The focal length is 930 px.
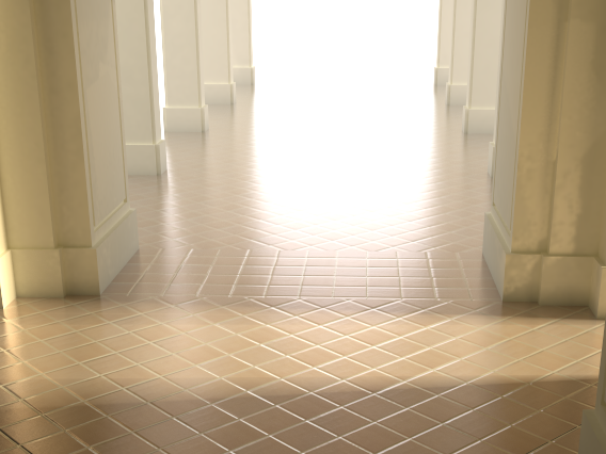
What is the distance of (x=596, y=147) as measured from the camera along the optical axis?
7556mm

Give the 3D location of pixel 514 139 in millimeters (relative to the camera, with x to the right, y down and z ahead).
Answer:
(1772, -727, 7920)

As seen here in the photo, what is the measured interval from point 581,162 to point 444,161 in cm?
660

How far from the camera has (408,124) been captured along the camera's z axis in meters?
17.8

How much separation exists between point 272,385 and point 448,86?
49.1 ft

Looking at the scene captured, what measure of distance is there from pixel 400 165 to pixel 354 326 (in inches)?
266

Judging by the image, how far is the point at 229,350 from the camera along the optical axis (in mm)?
6940

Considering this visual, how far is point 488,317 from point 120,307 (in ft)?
10.1

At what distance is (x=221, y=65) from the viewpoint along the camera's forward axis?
808 inches

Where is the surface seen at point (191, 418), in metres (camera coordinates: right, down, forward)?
(-0.71, 1.21, 5.83)

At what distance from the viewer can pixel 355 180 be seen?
12.9m

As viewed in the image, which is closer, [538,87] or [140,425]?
[140,425]

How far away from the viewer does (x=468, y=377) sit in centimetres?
642

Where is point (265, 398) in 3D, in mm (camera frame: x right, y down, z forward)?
(-252, 1136, 6120)

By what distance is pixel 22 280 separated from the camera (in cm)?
812

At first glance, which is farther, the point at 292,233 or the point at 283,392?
the point at 292,233

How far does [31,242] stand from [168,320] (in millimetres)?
1464

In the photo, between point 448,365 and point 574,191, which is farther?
point 574,191

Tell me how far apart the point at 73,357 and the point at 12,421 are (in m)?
1.06

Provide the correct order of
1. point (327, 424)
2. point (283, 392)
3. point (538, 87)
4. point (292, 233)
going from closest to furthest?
1. point (327, 424)
2. point (283, 392)
3. point (538, 87)
4. point (292, 233)

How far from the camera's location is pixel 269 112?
63.7 feet

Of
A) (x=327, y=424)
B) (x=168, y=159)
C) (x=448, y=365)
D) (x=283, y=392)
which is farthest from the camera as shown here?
(x=168, y=159)

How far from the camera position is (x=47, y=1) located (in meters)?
7.65
